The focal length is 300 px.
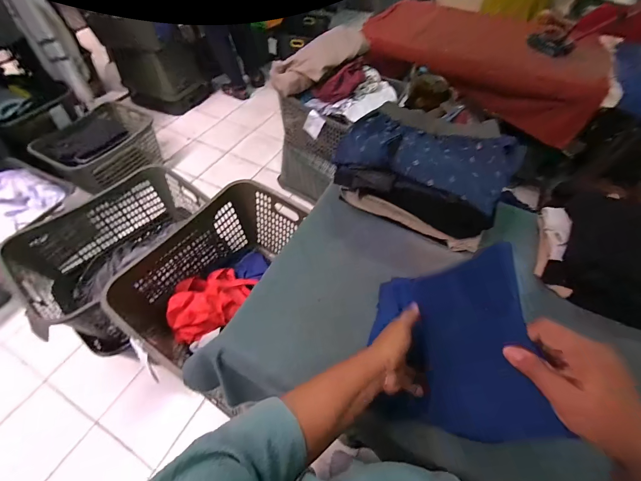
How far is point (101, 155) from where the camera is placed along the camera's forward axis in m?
1.660

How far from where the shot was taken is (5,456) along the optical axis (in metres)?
1.003

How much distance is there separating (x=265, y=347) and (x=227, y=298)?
46.4 centimetres

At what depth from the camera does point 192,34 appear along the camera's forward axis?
2.176m

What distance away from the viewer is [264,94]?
250.4cm

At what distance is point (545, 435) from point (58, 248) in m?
1.346

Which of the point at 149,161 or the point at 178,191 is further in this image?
the point at 149,161

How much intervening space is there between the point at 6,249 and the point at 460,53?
2083mm

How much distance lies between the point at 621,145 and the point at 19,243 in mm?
2242

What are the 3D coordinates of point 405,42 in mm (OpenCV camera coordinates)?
(470, -1096, 1659)

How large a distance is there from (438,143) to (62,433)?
1527 mm

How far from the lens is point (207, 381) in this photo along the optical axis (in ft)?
1.986

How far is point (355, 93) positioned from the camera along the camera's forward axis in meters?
1.244

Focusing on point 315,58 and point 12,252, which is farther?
point 315,58

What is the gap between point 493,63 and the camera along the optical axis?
1.523 m

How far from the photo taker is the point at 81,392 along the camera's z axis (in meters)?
1.134

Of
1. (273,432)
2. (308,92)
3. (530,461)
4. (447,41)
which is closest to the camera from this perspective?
(273,432)

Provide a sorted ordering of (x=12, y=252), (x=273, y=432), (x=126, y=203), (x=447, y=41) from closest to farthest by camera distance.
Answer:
(x=273, y=432) → (x=12, y=252) → (x=126, y=203) → (x=447, y=41)

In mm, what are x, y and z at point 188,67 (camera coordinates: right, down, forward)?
(-989, -1296, 2249)

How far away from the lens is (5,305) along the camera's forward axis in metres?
1.334

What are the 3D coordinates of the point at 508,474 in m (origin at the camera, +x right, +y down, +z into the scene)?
(0.319, 0.396, 0.507)

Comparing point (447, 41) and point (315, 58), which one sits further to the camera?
point (447, 41)

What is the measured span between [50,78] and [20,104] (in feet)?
0.653
